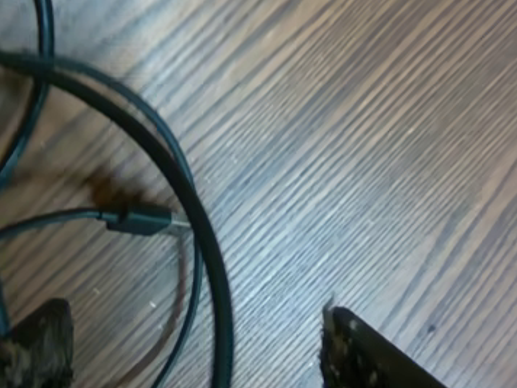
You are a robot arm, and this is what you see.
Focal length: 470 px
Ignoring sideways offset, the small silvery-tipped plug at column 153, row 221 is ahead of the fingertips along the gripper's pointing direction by 0.07 metres.
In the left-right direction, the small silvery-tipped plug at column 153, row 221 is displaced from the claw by 0.02 metres left.
